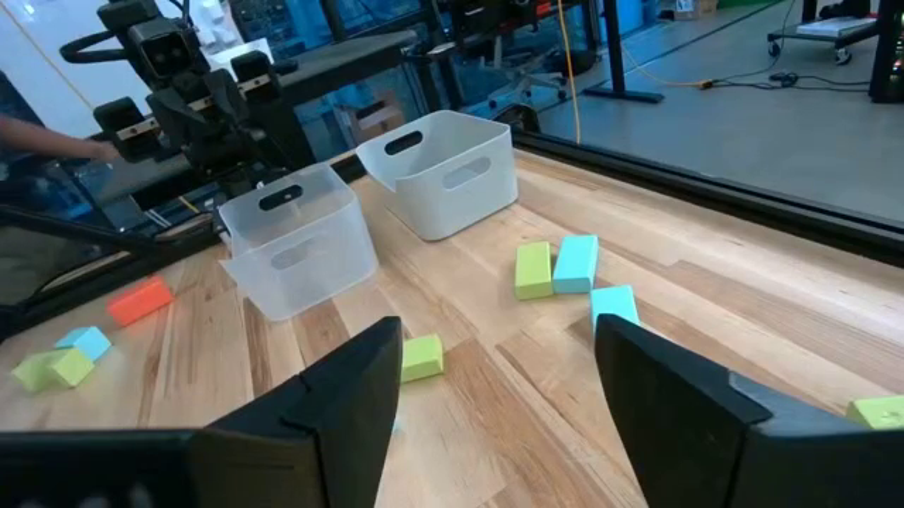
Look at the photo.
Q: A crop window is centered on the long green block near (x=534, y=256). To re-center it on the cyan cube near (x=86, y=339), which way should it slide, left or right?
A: Left
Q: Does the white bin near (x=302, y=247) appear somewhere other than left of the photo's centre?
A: No
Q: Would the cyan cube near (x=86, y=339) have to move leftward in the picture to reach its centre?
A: No
